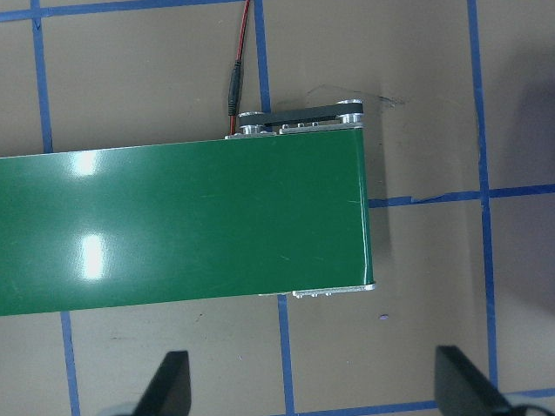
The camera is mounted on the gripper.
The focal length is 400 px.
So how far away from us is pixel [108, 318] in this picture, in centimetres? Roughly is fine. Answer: It's about 46 cm away.
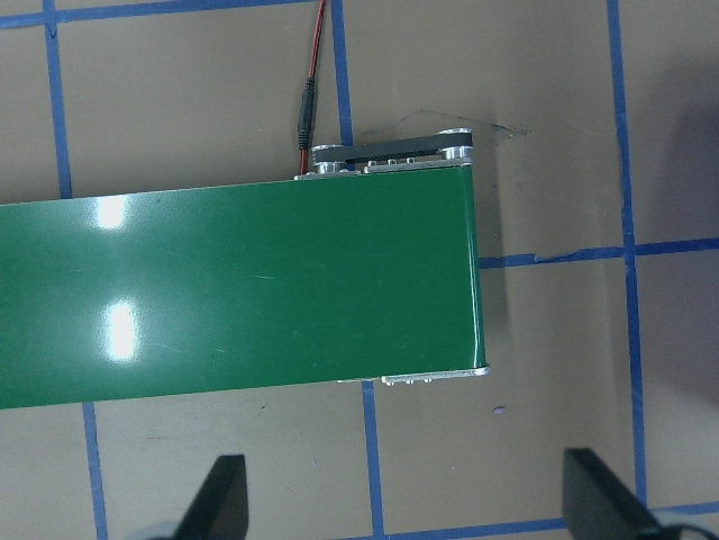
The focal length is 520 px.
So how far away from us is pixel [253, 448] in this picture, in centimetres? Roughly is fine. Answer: It's about 46 cm away.
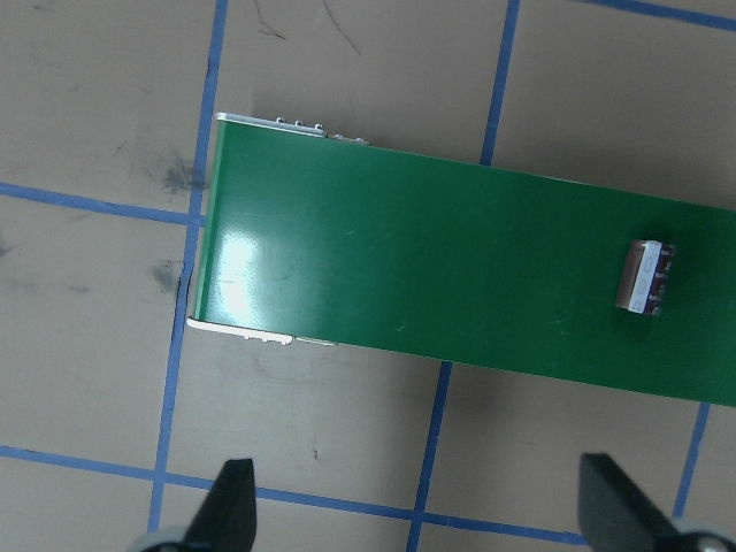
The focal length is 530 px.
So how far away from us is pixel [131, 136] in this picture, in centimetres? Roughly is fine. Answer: It's about 46 cm away.
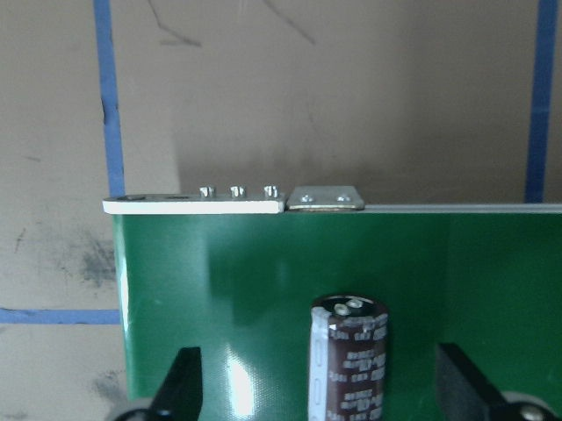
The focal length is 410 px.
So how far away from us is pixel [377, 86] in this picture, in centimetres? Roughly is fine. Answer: It's about 23 cm away.
